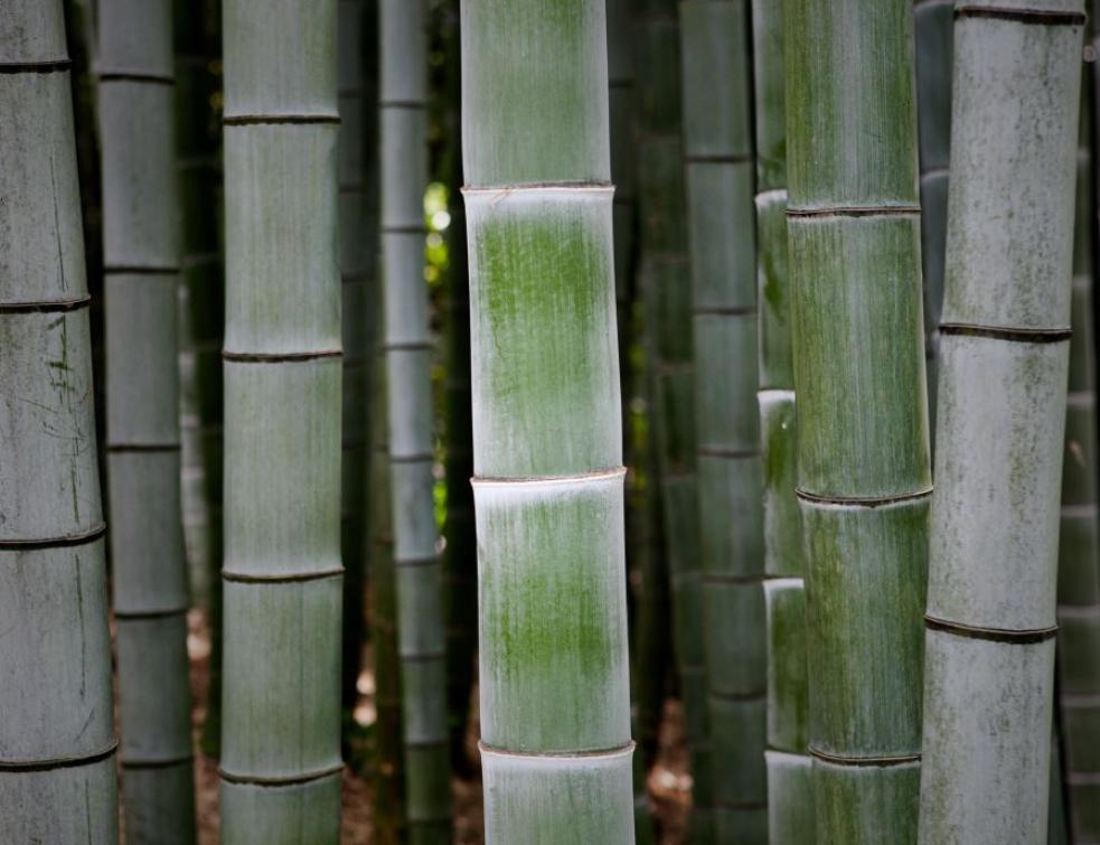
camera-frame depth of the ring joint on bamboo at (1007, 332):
180.6 cm
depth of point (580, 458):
184.6 cm
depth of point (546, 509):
184.7 cm
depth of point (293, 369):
219.1 cm
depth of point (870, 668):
197.5 cm
